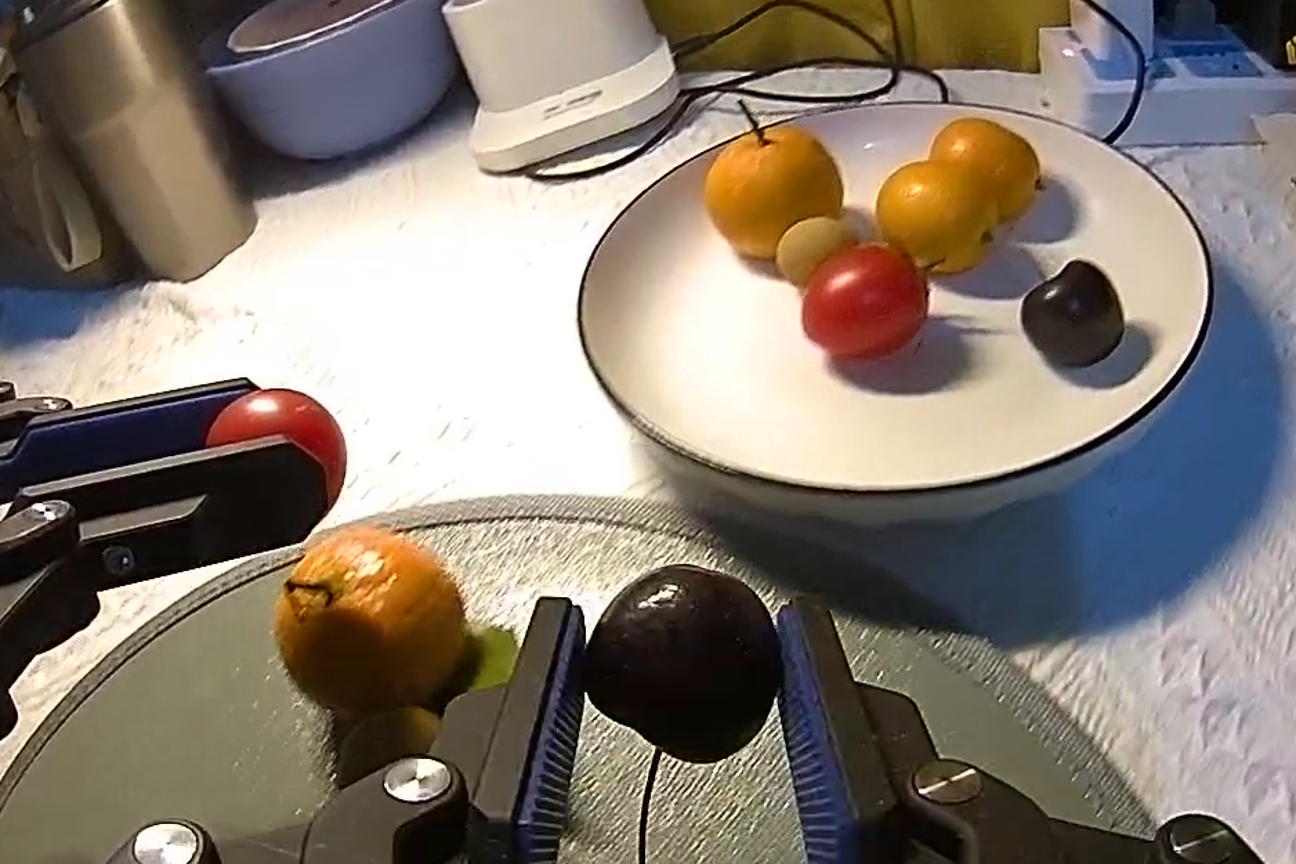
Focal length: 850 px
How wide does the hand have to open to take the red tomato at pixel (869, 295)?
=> 3.3 cm.
